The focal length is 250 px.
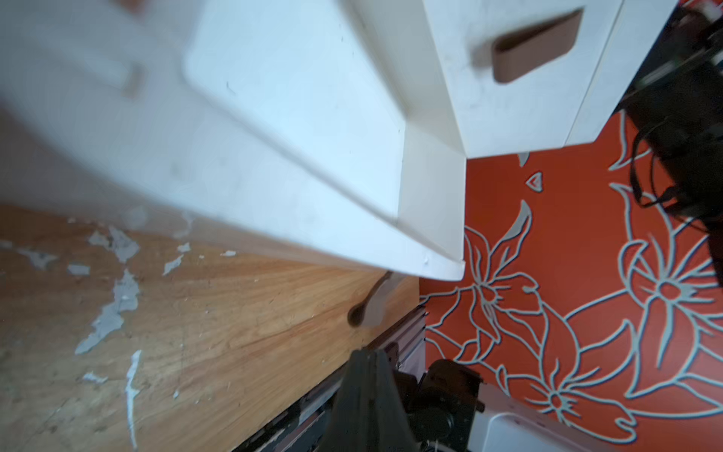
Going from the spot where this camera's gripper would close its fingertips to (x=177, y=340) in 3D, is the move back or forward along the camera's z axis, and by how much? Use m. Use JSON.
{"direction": "forward", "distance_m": 0.068}

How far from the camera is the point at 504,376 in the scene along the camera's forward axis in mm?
574

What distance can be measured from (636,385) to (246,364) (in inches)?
26.80

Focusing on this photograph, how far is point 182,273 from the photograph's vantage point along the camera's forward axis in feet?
0.546

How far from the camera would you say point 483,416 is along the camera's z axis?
29.5 cm

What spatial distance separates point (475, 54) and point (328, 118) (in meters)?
0.083

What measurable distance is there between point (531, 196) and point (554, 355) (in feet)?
1.052

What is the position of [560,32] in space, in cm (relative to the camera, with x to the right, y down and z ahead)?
(8.6, -7.7, 11.1)

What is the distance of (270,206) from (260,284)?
19.1cm

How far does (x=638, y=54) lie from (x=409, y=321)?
0.526 metres

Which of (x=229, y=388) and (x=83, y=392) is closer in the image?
(x=83, y=392)

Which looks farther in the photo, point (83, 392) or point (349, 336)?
point (349, 336)

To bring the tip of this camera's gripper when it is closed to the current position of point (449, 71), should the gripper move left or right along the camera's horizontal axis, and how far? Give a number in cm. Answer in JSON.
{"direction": "right", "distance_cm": 4.7}

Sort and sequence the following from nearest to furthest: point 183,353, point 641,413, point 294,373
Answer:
point 183,353
point 294,373
point 641,413

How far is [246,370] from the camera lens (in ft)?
0.673

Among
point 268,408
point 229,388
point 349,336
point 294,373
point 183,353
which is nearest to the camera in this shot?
point 183,353

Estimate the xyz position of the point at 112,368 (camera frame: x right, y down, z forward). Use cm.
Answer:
(-13.5, 7.5, 13.6)

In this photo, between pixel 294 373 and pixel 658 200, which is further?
pixel 658 200

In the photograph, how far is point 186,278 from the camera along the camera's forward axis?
16.9cm

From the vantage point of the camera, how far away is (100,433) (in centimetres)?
13.1

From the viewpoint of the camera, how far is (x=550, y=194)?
55.3 centimetres

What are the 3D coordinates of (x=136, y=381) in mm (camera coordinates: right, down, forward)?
(-130, 87, 144)

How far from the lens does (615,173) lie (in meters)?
0.501

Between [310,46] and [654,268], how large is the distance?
681 mm

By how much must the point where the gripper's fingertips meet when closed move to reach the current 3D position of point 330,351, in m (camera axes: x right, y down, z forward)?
(-0.041, 0.100, 0.211)

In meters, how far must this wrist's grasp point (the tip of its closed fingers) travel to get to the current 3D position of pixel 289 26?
0.131

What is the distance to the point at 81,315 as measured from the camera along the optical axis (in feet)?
0.414
